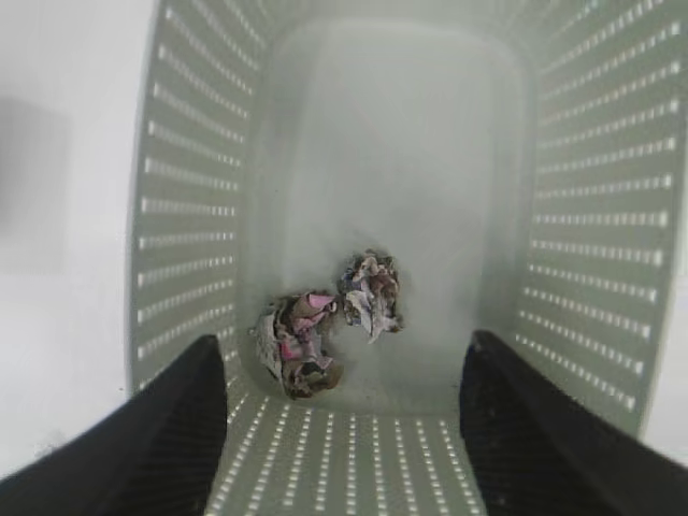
Operator: If you stretched a string from point column 226, row 326 straight to point column 528, row 309, how long would it be in inches? A rough figure will do. Return JSON.
Robot: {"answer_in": 5}
Operator: Can you tell how far point column 646, row 180 is from the camera in inches? A rough figure will do. Return JSON.
Robot: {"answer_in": 6}
Operator: Measure the straight-line distance from point column 267, row 390 to point column 205, row 247. (in inches) A rough figure will do. Return JSON.
Robot: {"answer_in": 3}
Operator: Camera distance of point column 226, row 326 in inches? A rough figure will do. Return JSON.
Robot: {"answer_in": 9}
Operator: I need to know which of point column 267, row 390 and point column 579, row 125 is farther from the camera. Return JSON.
Robot: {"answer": "point column 267, row 390"}
